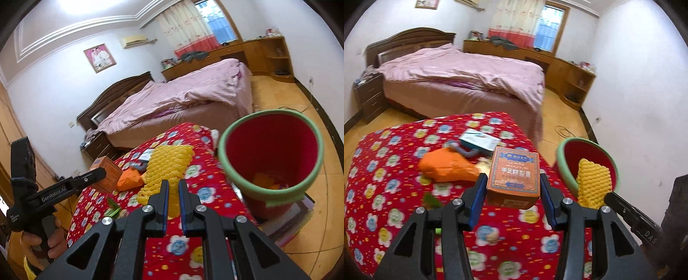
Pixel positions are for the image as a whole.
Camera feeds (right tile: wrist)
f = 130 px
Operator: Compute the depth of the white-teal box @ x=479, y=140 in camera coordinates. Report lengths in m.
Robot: 0.310
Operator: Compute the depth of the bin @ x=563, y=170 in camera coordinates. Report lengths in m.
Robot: 0.307
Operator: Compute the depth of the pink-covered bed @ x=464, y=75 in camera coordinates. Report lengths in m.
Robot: 0.852
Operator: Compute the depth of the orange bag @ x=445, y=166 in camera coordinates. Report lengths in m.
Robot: 0.219
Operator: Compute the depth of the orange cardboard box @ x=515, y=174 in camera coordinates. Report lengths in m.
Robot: 0.109
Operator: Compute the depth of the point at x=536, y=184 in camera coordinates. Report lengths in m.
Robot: 0.105
